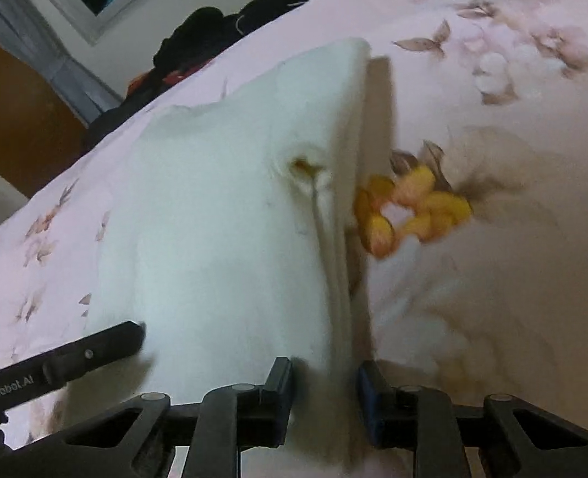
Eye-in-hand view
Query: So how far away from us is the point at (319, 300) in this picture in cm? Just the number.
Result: 15.0
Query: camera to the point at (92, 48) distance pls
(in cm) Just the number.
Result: 179.5
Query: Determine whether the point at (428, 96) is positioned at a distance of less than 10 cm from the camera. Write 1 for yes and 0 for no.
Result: 0
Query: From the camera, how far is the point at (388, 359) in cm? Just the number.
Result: 15.8
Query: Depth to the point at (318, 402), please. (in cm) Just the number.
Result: 12.9
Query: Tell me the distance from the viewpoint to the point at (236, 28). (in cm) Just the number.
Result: 118.5
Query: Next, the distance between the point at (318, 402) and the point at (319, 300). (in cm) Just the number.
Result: 3.8
